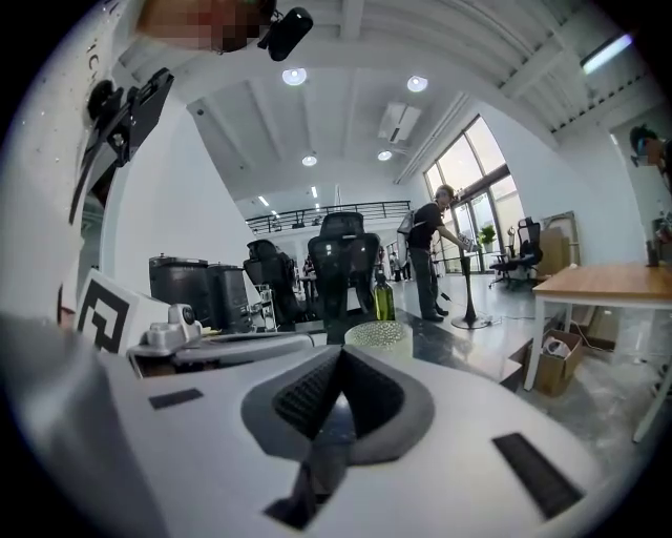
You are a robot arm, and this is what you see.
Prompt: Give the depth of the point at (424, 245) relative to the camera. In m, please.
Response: 1.6

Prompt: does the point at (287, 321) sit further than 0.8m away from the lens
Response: yep

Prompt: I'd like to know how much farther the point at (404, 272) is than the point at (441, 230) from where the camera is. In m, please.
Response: 3.9

